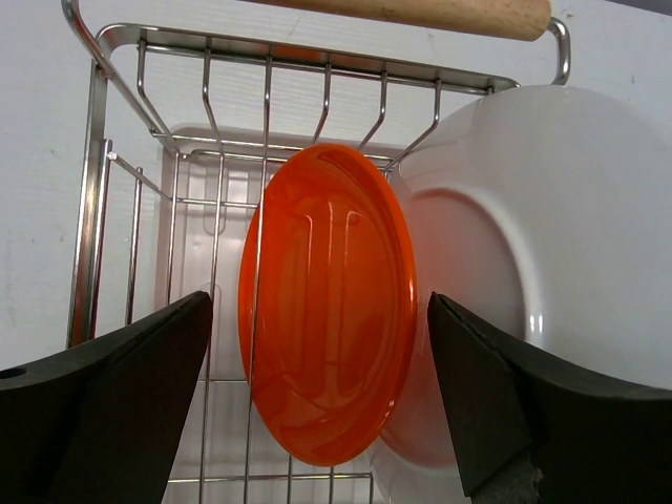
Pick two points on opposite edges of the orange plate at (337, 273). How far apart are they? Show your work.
True size ≈ 13.5 cm
Edge pixels: (326, 465), (346, 147)
Size in pixels = sqrt((346 - 326)^2 + (465 - 147)^2) = 319 px
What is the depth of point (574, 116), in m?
0.132
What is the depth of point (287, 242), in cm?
23.2
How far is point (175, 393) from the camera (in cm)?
11.7
